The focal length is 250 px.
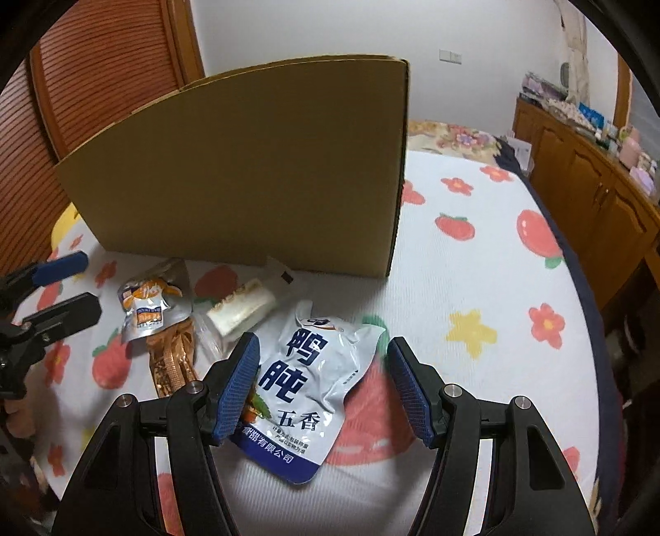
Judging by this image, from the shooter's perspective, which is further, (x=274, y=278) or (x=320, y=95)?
(x=274, y=278)

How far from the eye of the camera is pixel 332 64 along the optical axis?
6.7cm

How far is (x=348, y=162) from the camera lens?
0.099m

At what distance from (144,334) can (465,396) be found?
17.1 centimetres

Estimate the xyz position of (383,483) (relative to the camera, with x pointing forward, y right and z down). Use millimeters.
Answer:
(83, 27, 94)

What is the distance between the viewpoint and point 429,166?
0.823 feet

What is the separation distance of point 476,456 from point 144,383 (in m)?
0.172

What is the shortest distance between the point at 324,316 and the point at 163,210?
0.127 m

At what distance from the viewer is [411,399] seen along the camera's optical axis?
0.083 m

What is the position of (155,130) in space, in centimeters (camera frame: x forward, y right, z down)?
(9.4, -8.6, -7.3)

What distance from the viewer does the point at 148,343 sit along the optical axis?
0.120 meters

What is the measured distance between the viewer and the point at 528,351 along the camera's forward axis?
11.1cm

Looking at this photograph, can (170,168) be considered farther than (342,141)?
Yes

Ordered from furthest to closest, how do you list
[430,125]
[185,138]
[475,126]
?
[475,126] > [430,125] > [185,138]

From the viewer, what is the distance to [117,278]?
0.182m

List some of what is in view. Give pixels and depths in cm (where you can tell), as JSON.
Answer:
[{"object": "wooden cabinet", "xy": [586, 177]}, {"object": "wooden slatted door", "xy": [103, 74]}, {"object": "white-blue pouch", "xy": [314, 384], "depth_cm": 10.2}, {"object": "copper-coloured packet", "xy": [173, 363], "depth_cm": 11.2}, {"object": "silver-orange pouch", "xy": [144, 309], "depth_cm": 13.7}]

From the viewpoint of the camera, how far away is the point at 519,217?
0.187 metres

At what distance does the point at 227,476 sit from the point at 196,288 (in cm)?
12.6
